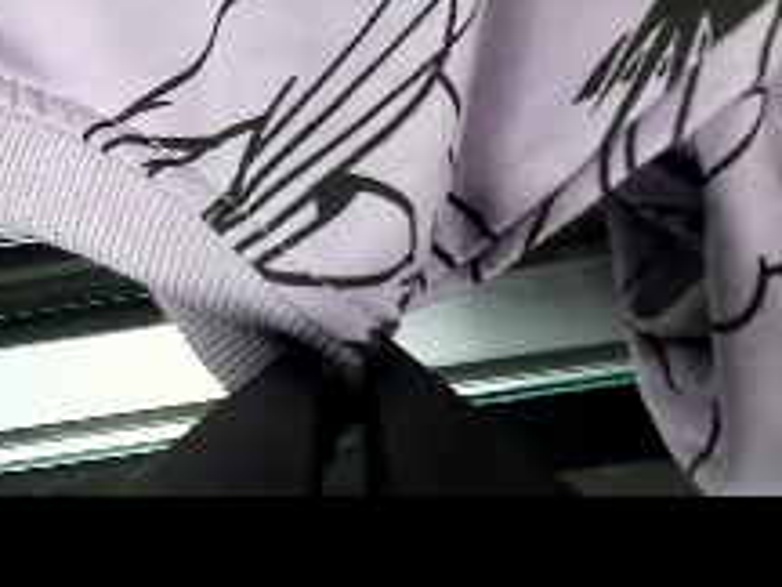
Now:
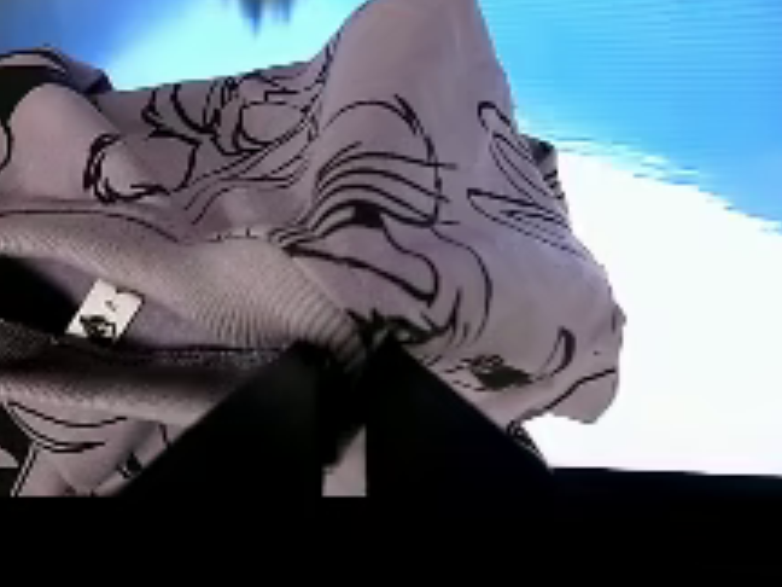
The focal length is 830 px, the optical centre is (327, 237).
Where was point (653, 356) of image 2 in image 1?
out of view
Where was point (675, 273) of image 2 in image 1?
out of view
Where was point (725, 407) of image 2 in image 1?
out of view
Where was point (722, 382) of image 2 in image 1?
out of view
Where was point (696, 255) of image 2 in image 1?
out of view
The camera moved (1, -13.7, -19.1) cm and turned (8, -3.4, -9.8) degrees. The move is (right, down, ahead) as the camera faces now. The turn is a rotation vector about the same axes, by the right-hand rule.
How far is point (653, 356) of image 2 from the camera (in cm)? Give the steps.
In image 1: out of view, so can't triangulate
Depth by eye ≈ 39.6 cm
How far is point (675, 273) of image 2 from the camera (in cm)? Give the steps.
In image 1: out of view, so can't triangulate
Depth by eye ≈ 38.7 cm
